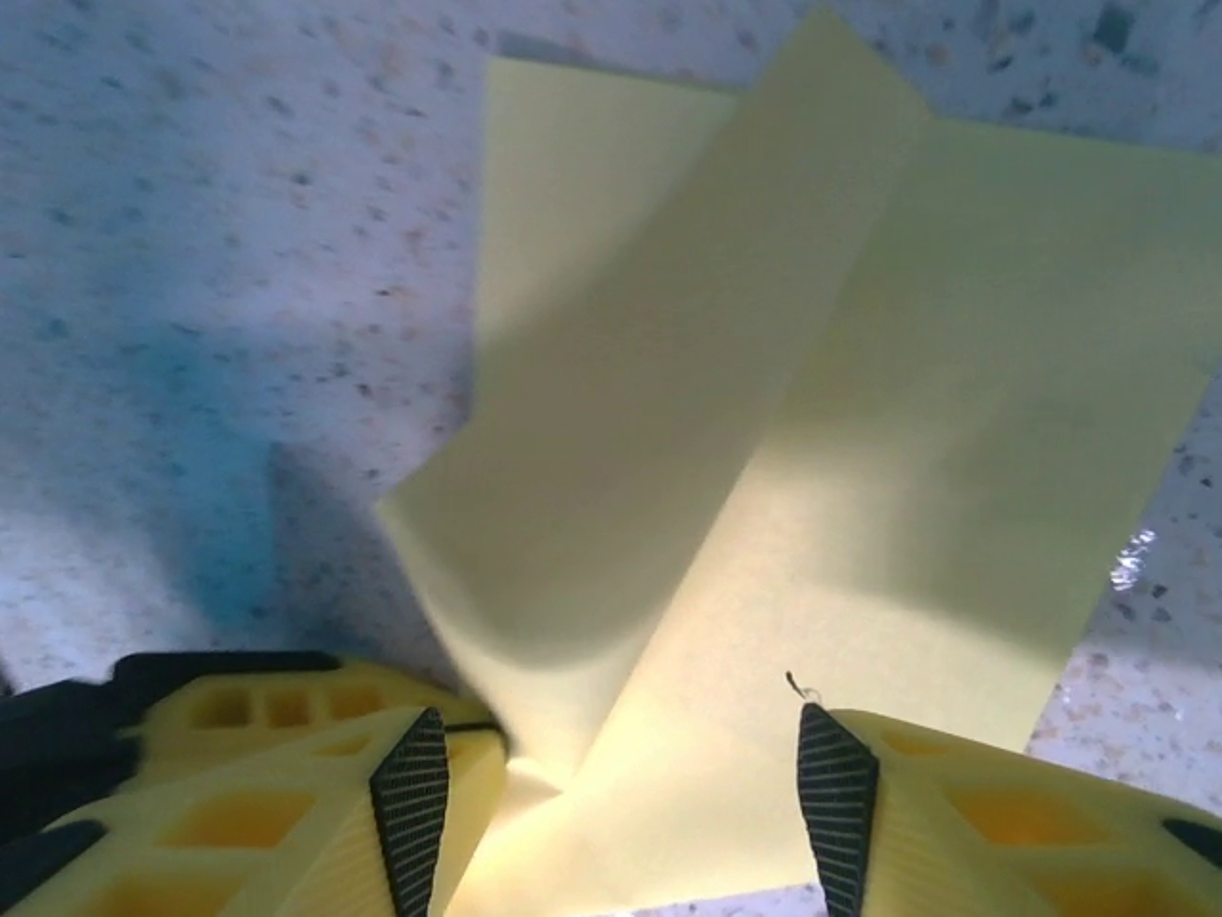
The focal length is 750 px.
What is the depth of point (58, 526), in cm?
19.2
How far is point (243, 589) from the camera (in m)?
0.17
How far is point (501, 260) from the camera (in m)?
0.11
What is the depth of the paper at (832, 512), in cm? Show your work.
Physical span ≈ 9.3 cm
Opposite edges: (474, 422), (1102, 580)
Apparent span = √((1102 - 474)² + (580 - 422)²) = 648 px
Distance = focal length × physical span / apparent span = 750 × 9.3 / 648 = 10.8 cm
